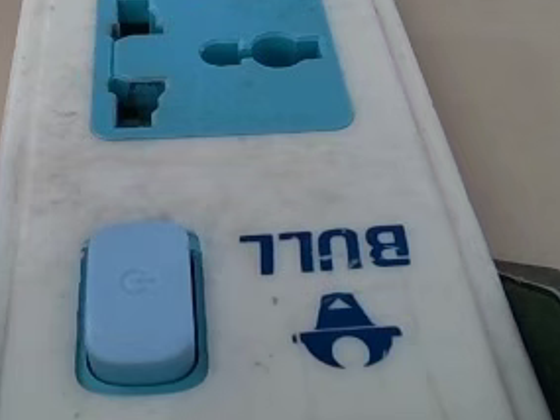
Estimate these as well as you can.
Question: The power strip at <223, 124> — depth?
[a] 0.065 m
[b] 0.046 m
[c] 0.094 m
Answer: [c] 0.094 m

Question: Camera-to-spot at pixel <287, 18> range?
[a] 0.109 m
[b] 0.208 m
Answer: [a] 0.109 m

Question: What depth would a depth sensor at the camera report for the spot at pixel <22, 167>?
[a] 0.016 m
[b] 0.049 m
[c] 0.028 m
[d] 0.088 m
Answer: [d] 0.088 m

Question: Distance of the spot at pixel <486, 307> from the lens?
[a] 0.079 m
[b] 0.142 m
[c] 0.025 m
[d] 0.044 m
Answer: [a] 0.079 m

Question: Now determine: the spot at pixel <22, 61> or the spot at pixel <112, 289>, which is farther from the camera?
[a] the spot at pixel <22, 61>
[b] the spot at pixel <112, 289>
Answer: [a] the spot at pixel <22, 61>

